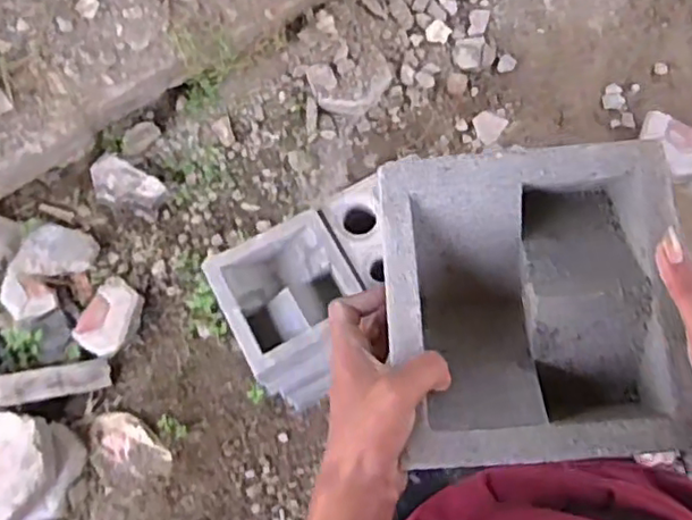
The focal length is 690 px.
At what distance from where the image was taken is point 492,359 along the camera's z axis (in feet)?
1.61

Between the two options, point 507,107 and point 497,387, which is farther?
point 507,107

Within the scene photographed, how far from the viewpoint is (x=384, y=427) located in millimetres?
438

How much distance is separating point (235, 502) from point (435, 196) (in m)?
1.17

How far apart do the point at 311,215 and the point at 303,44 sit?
0.71m

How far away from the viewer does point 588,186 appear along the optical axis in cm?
46.2

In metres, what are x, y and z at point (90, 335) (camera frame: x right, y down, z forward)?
(-0.539, 0.149, 1.556)

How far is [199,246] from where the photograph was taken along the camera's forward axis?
1.66 m

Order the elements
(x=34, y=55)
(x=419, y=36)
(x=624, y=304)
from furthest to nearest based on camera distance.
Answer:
(x=419, y=36) → (x=34, y=55) → (x=624, y=304)

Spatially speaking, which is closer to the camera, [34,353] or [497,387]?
[497,387]

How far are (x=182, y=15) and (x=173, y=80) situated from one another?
15.5 cm

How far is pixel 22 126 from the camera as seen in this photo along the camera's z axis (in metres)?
1.44

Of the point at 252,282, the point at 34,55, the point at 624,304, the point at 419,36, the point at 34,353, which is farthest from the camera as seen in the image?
the point at 419,36

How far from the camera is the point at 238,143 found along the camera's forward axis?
5.624 ft

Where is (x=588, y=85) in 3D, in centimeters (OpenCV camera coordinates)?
(63.6, -45.6, 171.2)

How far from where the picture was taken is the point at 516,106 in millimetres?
1712

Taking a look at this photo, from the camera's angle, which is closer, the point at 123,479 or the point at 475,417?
the point at 475,417

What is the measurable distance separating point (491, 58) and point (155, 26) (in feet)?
2.73

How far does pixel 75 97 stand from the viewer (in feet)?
4.79

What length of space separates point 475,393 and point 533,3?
1.57 metres

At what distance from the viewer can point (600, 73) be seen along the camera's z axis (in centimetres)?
171.3

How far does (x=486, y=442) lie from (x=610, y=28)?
1591mm

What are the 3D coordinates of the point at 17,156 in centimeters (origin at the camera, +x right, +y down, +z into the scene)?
(-66.1, -21.8, 143.5)
